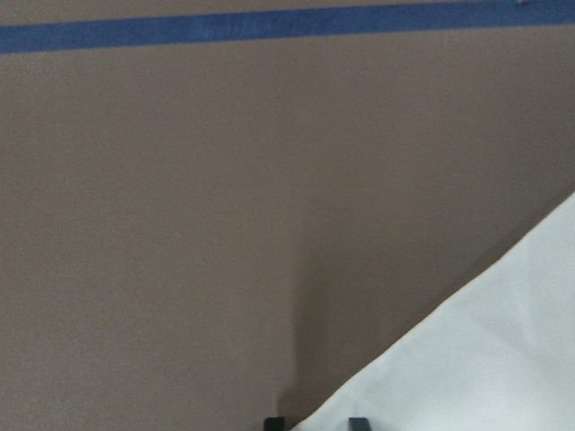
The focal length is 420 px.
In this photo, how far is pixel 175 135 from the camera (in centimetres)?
15.6

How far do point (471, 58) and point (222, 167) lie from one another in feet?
0.33

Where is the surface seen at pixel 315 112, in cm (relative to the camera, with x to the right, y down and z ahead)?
(1.0, -3.8, 15.5)

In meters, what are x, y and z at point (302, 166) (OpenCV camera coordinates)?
(0.006, -0.018, 0.156)

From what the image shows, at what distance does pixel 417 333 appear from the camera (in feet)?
0.51

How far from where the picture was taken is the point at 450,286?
15.7 centimetres

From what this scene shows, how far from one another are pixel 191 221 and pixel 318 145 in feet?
0.18

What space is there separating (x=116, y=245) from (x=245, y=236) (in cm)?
4.9

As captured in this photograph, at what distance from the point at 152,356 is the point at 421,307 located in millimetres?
103

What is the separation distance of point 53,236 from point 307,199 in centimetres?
9.6

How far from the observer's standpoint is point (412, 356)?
15.6cm

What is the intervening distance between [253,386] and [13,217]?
4.37 inches

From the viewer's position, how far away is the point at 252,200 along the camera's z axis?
0.16 m

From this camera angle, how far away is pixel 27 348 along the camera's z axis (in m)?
0.16

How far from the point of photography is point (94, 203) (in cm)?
15.7

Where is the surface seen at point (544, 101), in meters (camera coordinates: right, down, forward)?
(0.095, -0.042, 0.154)

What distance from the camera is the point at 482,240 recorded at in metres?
0.16

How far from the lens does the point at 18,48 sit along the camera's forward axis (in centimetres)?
15.5
